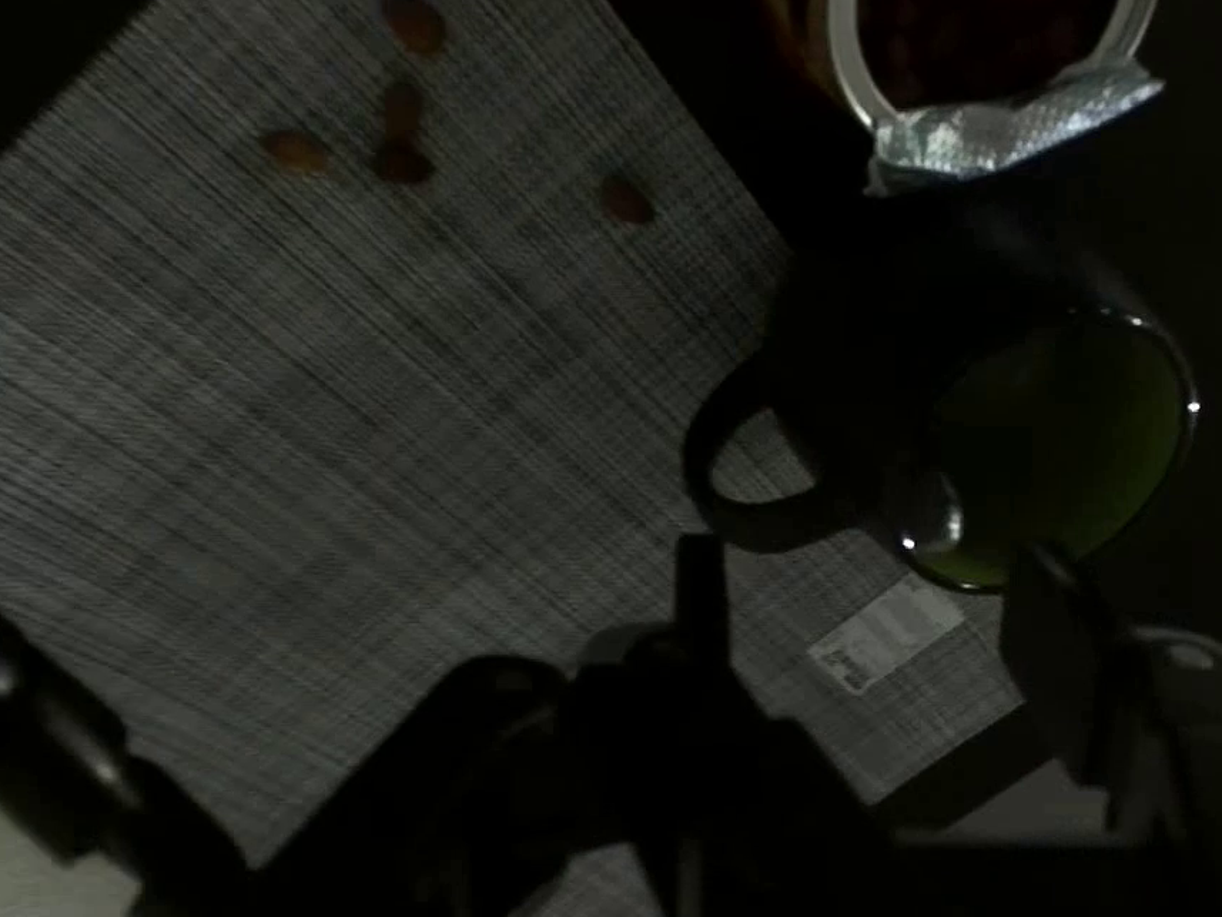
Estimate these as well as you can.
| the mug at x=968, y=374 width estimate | 12 centimetres |
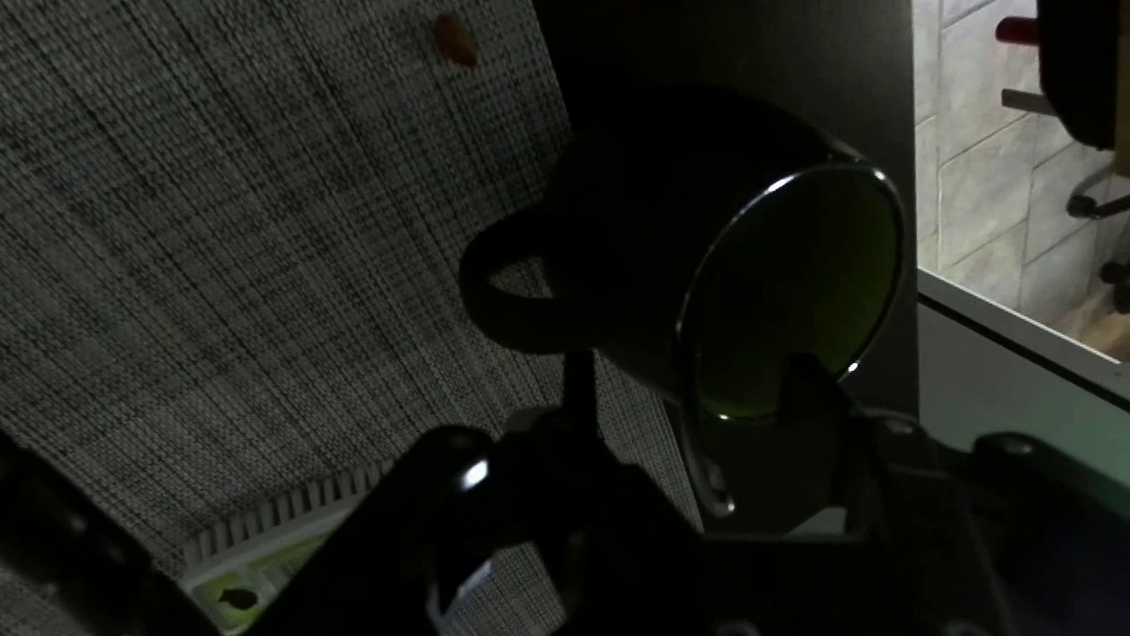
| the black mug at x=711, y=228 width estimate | 12 centimetres |
